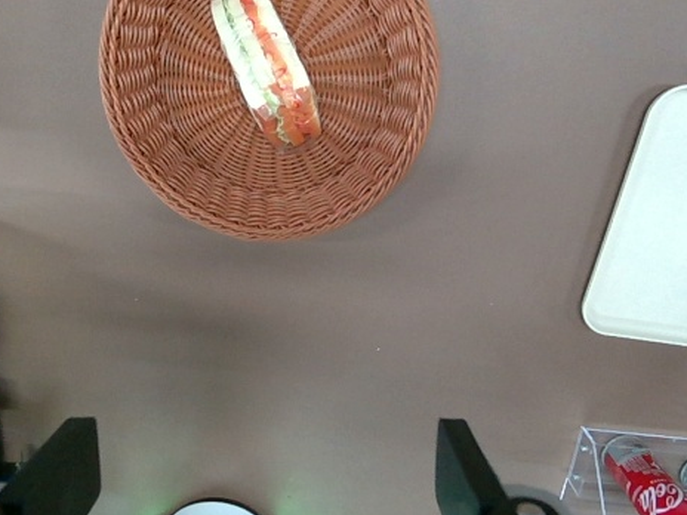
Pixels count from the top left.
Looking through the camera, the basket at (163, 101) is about 53.7 cm away.
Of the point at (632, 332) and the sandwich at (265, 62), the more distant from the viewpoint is the point at (632, 332).
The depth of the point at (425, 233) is 60.1 cm.
